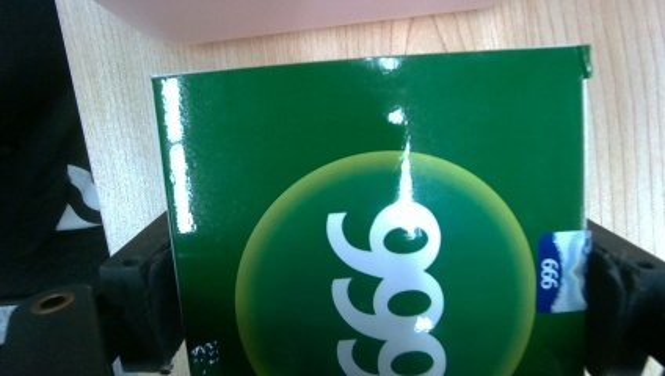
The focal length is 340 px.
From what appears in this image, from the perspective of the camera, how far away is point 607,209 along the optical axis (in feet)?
0.469

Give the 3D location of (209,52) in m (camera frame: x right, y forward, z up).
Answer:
(-0.047, 0.130, 0.052)

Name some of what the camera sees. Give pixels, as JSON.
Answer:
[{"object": "glossy green box", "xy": [377, 157]}]

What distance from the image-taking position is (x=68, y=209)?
240 millimetres

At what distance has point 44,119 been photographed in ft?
0.618

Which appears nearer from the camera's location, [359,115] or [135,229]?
[359,115]

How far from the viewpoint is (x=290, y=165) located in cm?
6.2

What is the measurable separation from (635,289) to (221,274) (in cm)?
7.6

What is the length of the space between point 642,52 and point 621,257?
0.399 feet

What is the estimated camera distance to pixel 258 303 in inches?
2.63

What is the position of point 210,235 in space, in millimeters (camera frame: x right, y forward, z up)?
(-23, 65, -9)

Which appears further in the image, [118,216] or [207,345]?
[118,216]

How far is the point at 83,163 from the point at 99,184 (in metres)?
0.119

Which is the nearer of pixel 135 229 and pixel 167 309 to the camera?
pixel 167 309

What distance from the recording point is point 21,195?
0.696ft

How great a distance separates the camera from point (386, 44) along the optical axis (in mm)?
132

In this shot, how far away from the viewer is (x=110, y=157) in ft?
0.431

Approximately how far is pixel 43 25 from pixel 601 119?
0.812ft
